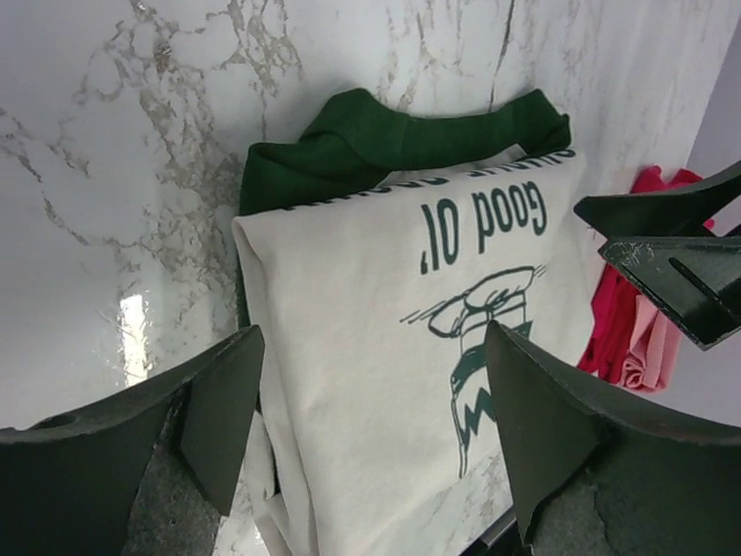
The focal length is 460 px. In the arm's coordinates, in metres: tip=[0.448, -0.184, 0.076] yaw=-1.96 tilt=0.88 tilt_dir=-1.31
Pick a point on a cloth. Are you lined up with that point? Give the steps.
Cloth: pixel (376, 286)
Where the gripper would land, going straight down: (319, 309)
Error right in the picture ≈ 0.027 m
Error up in the picture ≈ 0.002 m
Picture right, in the arm's axes = (cos(yaw), sin(yaw)) = (cos(-1.96), sin(-1.96)) = (-0.379, -0.925)
Picture up, in the arm's axes = (-sin(yaw), cos(yaw)) = (0.925, -0.379)
Move = error right × picture right + error up × picture up = 0.027 × (-0.379, -0.925) + 0.002 × (0.925, -0.379) = (-0.008, -0.026) m
New position = tip + move = (0.448, -0.184) + (-0.008, -0.026) = (0.440, -0.210) m
Length of the move = √((-0.008)² + (-0.026)²) = 0.027 m
Lined up (within 0.02 m)? 0.027 ≥ 0.02, so no
